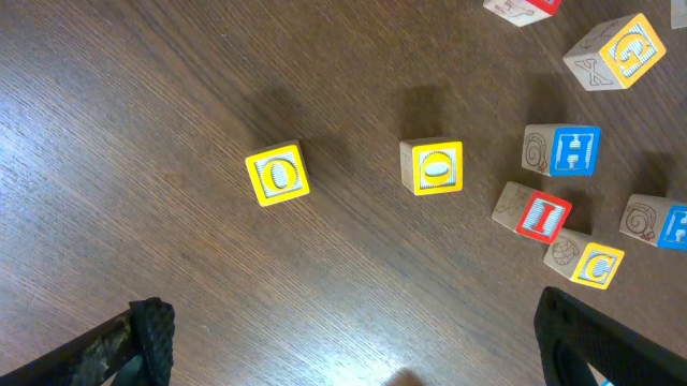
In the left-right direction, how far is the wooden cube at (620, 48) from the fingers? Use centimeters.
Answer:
16.1 centimeters to the right, more or less.
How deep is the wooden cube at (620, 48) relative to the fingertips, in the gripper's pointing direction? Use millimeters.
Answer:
Roughly 146 millimeters.
